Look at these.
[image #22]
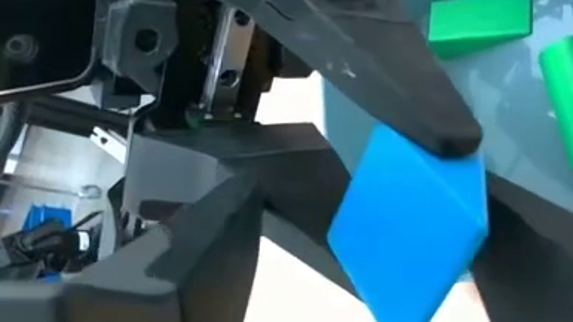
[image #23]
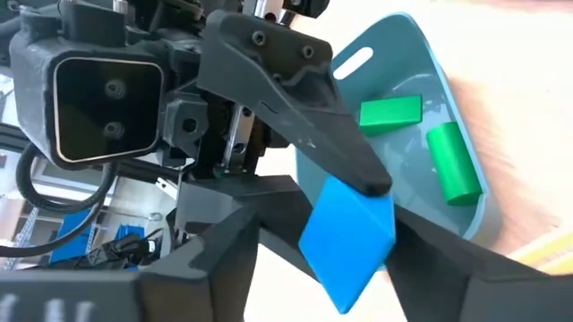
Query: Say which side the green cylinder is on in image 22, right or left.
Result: right
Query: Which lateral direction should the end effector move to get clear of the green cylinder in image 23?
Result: left
